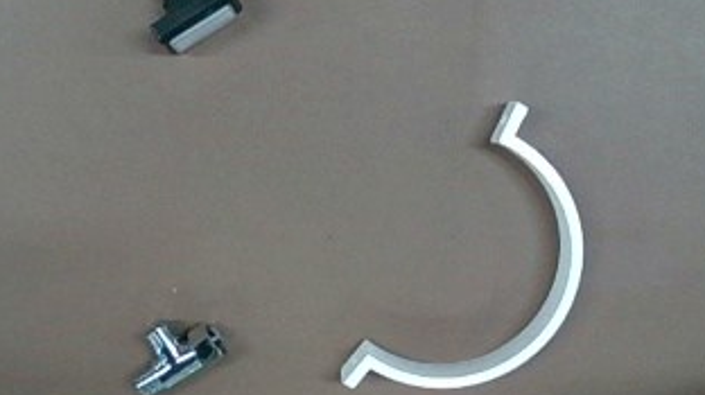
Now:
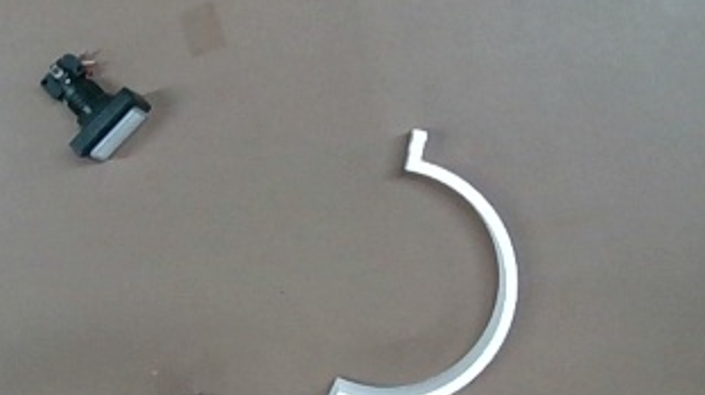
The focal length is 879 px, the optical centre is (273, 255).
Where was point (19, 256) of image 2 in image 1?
[60, 133]
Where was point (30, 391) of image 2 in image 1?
[38, 280]
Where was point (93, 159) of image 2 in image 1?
[170, 48]
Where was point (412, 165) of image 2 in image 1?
[502, 139]
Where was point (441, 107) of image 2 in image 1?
[544, 85]
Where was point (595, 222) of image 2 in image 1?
[667, 242]
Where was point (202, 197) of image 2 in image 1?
[273, 118]
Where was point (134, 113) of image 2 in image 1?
[226, 11]
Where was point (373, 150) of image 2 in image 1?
[464, 113]
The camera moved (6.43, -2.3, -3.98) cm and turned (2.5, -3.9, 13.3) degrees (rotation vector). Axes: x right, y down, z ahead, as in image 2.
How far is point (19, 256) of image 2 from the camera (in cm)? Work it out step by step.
In image 1: (60, 133)
Lens distortion: small
Without the rotation = (60, 133) rotated by (-2.5, 3.9, -13.3) degrees = (105, 217)
Shift in x = 105 - 19 = 86 px
Pixels from centre = 105 - 273 = -168 px
Depth = (focal length × move right - pixels from centre × move ahead) / shift = (879 × 6.43 - (-168) × (-3.98)) / 86 = (5651.97 - 668.64) / 86 = 4983.33 / 86 = 57.9 cm
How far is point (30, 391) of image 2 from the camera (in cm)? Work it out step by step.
In image 1: (38, 280)
Lens distortion: small
Without the rotation = (38, 280) rotated by (-2.5, 3.9, -13.3) degrees = (116, 363)
Shift in x = 116 - 30 = 86 px
Pixels from centre = 116 - 273 = -157 px
Depth = (focal length × move right - pixels from centre × move ahead) / shift = (879 × 6.43 - (-157) × (-3.98)) / 86 = (5651.97 - 624.86) / 86 = 5027.11 / 86 = 58.5 cm
